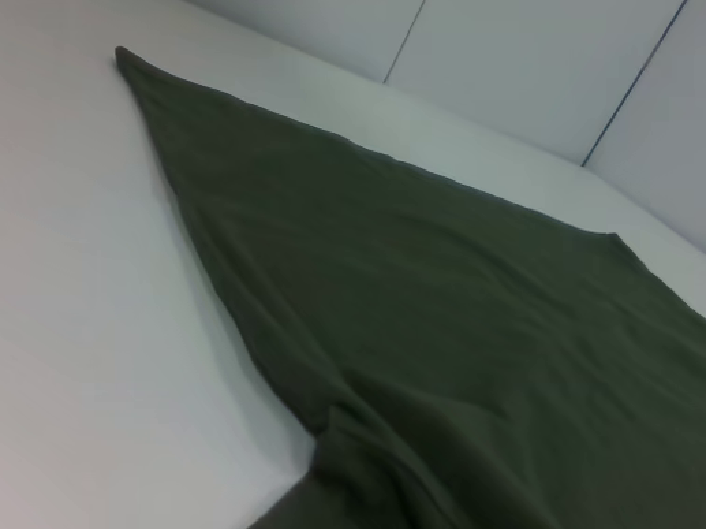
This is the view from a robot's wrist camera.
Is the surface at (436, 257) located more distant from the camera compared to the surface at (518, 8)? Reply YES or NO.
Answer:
NO
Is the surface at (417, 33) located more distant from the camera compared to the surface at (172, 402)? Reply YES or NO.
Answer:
YES
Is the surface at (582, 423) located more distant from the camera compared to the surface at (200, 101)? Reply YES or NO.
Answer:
NO
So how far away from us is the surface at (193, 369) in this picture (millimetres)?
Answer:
290 millimeters
